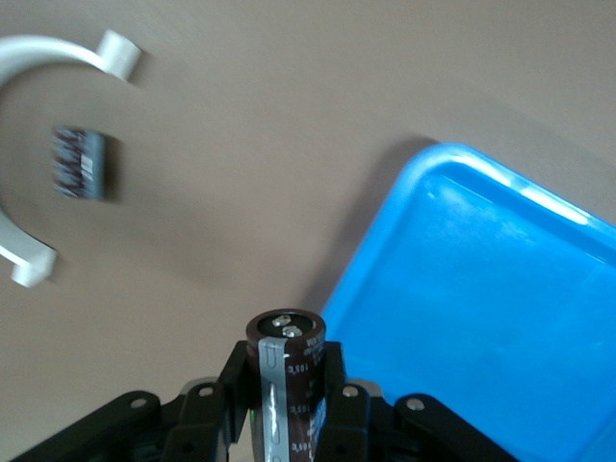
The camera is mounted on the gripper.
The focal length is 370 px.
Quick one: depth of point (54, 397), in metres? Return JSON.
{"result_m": 0.338}
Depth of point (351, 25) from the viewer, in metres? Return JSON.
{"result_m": 0.259}
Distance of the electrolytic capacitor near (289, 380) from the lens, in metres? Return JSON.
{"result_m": 0.134}
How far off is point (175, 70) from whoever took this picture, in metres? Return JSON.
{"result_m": 0.265}
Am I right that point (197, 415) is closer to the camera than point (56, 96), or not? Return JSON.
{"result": true}
